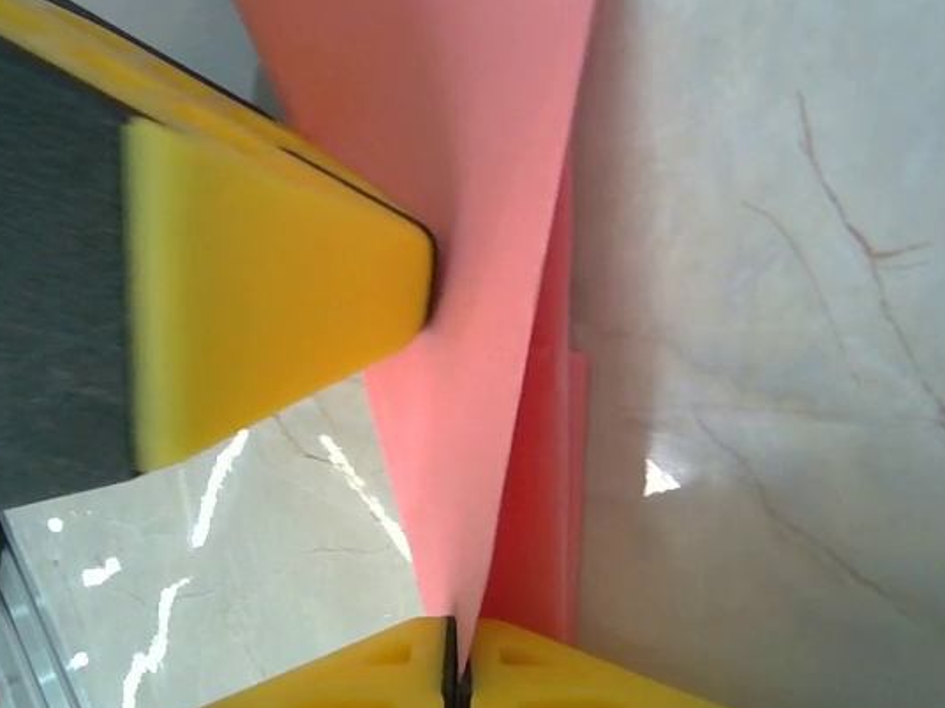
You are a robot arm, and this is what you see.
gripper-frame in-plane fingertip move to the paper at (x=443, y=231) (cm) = 0.2 to the left, 5.2 up
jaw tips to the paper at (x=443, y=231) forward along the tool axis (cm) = 2.3
